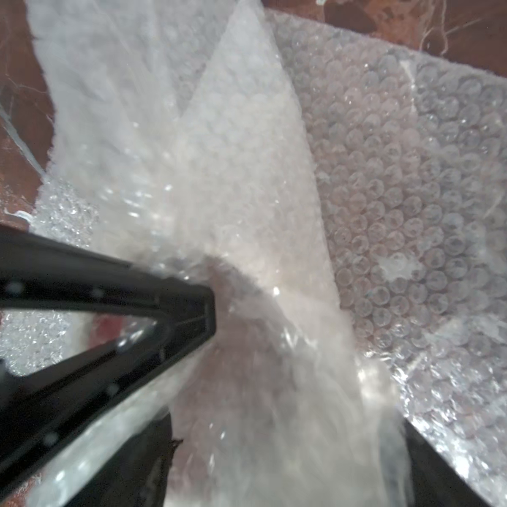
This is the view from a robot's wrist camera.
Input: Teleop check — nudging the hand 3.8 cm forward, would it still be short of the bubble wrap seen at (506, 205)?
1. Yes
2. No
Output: 1
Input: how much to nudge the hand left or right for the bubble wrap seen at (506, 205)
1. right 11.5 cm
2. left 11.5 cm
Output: 1
